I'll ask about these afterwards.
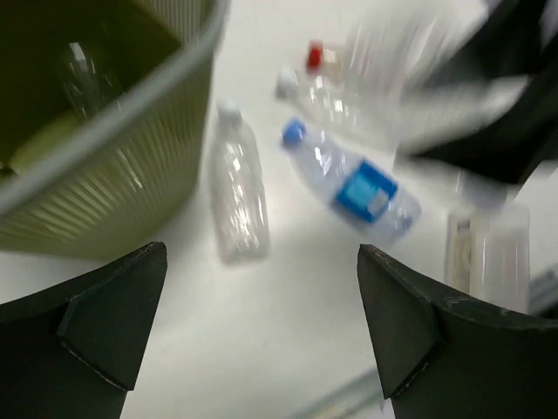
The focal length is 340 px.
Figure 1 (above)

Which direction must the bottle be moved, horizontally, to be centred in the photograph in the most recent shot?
left
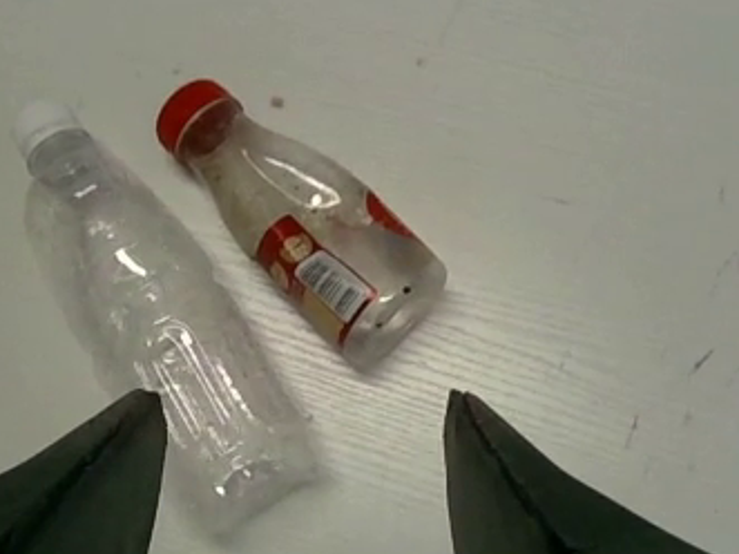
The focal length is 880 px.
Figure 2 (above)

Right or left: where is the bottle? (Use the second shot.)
left
